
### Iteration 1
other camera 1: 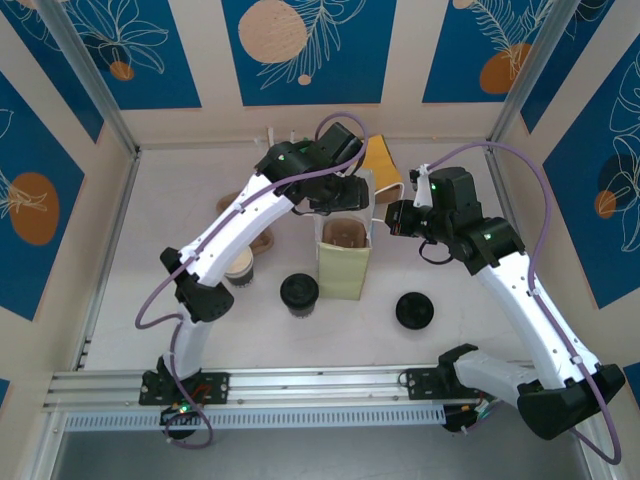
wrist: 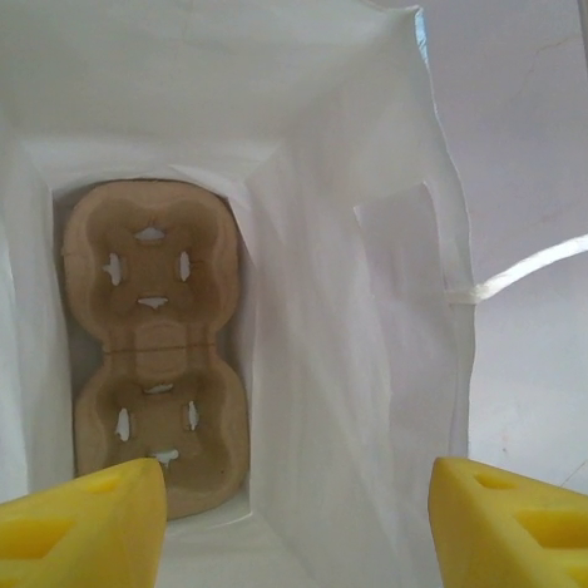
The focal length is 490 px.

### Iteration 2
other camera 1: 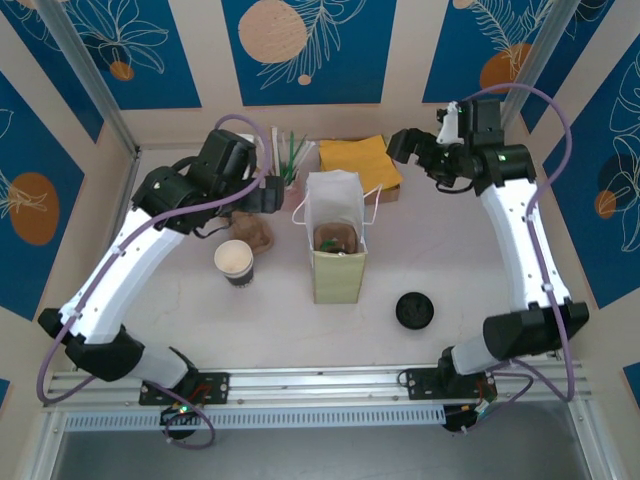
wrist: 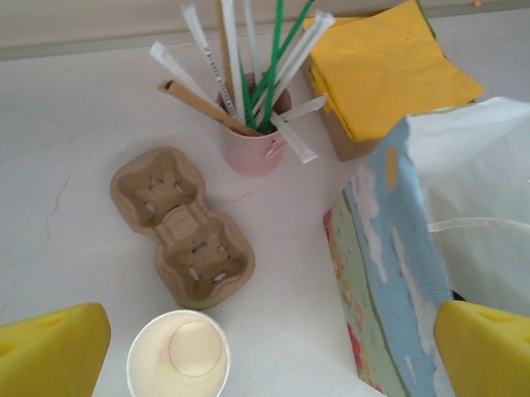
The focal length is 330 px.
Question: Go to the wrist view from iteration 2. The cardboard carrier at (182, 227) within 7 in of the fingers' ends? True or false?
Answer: false

